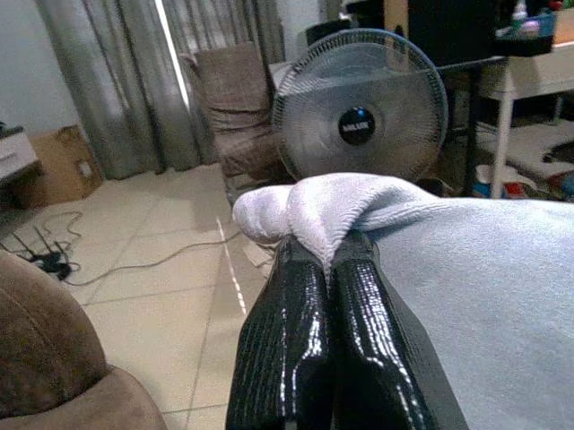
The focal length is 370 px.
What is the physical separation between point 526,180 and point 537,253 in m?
1.52

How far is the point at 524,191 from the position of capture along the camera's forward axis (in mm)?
1314

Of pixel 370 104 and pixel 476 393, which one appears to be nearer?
pixel 476 393

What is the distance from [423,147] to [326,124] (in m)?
0.26

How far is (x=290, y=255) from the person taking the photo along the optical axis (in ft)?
0.26

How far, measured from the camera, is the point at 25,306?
0.59 meters

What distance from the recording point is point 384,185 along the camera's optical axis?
0.318ft

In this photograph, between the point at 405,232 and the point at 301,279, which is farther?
the point at 405,232

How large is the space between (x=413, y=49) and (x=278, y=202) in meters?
0.91

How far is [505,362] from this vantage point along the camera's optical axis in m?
0.09

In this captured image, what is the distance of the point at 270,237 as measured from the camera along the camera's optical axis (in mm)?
100

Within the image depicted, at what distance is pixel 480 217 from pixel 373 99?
885mm

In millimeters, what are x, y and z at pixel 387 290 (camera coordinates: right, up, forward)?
(19, -14, 69)

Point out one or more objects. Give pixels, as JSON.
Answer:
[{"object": "cardboard box", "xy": [49, 165]}]

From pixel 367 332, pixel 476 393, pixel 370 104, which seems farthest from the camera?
pixel 370 104

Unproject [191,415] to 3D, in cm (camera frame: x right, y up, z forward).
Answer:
(-24.7, -51.3, 94.1)

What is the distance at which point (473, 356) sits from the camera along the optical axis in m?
0.09

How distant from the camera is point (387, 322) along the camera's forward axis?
62mm
